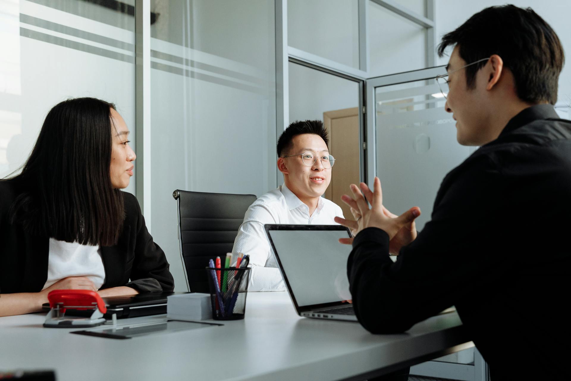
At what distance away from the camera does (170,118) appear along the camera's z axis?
3334mm

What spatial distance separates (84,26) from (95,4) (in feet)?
0.51

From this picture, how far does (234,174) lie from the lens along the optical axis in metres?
3.74

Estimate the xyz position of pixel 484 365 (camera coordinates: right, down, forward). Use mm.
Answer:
(1094, 962, 2979)

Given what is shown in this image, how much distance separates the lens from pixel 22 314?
49.9 inches

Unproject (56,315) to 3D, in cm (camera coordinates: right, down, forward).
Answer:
(-46, 25, 109)

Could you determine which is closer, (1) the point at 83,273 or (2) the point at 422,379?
(1) the point at 83,273

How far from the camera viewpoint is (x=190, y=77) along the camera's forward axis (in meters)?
3.49

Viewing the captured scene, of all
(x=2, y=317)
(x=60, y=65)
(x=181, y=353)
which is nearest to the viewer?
(x=181, y=353)

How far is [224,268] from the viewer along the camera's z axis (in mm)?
1109

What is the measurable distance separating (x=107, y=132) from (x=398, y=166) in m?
3.48

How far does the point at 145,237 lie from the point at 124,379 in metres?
1.24

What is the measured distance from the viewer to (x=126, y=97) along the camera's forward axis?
3.11 meters

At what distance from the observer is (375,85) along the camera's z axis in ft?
16.0

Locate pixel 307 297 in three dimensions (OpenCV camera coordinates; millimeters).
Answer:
(46, 229, 1152)

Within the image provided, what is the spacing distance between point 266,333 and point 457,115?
1.86ft

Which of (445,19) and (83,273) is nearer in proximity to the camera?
(83,273)

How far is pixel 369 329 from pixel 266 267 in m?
1.16

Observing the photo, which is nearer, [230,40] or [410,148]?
[230,40]

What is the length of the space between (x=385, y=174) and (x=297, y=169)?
2.54 metres

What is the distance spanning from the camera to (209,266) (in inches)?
45.8

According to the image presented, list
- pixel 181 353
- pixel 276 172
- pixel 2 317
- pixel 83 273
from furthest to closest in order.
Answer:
pixel 276 172 > pixel 83 273 > pixel 2 317 > pixel 181 353

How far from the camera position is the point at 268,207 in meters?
2.23
